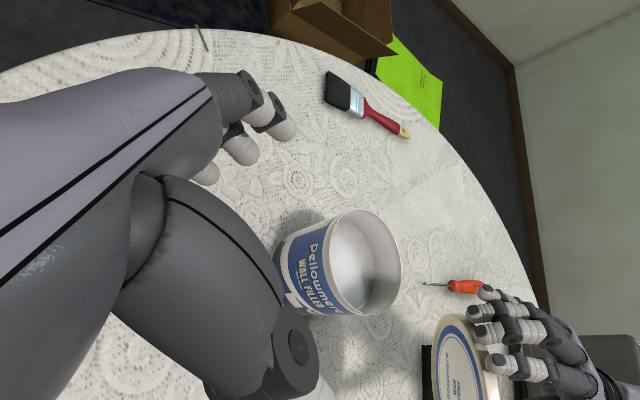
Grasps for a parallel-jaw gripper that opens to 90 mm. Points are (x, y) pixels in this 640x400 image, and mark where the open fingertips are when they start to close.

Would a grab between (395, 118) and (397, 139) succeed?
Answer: No

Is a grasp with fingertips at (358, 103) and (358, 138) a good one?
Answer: No

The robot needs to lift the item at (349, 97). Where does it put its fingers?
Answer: [[353, 81], [360, 131]]

